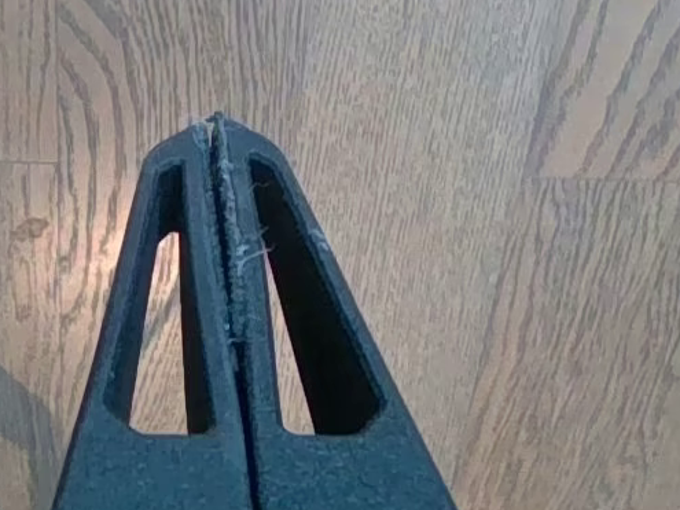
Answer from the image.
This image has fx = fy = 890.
is pixel <15, 83> closer than 21cm to the camera
Reply YES or NO.
NO.
the depth at pixel <628, 15> (centimetres)?
46.8cm.
Give me the depth of pixel <669, 395>. Report lengths in centimetres.
58.6cm.
Could you work out the distance between pixel <454, 118> and pixel <628, 15> (centimetres)?
9.5cm.
For this image, determine the depth of pixel <454, 118>. Report lengths in centimetres.
47.4cm.
what depth is pixel <495, 334> at
Report lengths in centimetres.
54.1cm.
How far is pixel <654, 334> from me, looking through this camera (centimetres)?
56.2cm.
the camera and pixel <585, 88> less than 72cm apart? Reply YES or NO.
YES.
